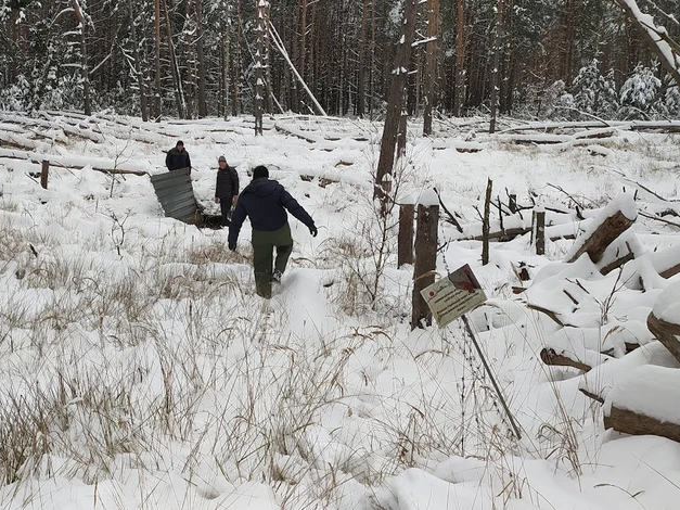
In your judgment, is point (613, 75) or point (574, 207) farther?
point (613, 75)

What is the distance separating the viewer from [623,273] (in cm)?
410

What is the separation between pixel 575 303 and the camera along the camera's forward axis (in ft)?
13.0

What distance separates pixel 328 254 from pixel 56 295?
13.3ft

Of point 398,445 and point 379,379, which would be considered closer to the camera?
point 398,445

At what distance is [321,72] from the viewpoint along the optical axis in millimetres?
38852

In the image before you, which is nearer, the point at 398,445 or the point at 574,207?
the point at 398,445

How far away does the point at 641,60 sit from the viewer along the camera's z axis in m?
31.8

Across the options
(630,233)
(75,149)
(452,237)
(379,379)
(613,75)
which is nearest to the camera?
(379,379)

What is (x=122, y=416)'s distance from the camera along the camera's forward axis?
243 cm

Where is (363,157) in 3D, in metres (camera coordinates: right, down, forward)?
(0.65, -2.81, 15.22)

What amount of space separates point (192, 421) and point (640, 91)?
29391 millimetres

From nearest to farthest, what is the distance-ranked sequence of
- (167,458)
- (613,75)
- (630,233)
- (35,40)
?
(167,458), (630,233), (35,40), (613,75)

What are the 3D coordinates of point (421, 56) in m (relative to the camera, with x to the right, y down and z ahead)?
(4.23, -10.50, 28.14)

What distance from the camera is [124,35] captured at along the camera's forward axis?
30551mm

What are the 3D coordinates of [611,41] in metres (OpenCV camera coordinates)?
(16.01, -12.70, 32.68)

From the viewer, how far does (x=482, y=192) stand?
1273 cm

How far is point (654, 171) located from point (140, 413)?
48.1ft

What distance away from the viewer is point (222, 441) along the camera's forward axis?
2.37m

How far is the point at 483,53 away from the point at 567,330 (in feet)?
130

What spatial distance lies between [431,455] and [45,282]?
14.0 ft

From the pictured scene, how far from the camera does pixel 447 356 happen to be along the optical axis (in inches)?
144

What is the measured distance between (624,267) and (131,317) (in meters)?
3.77
